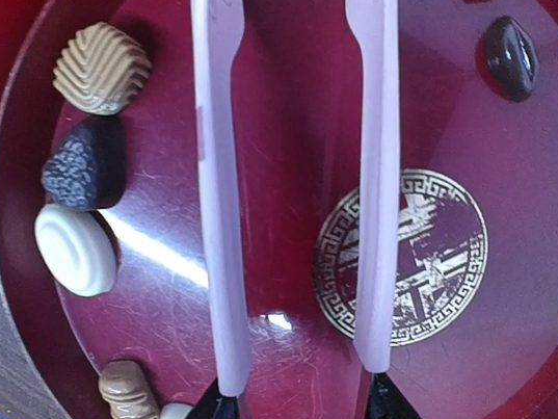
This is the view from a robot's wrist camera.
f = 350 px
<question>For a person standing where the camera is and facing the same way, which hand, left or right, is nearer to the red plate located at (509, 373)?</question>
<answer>right</answer>
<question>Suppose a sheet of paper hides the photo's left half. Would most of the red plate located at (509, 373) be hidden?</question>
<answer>no</answer>
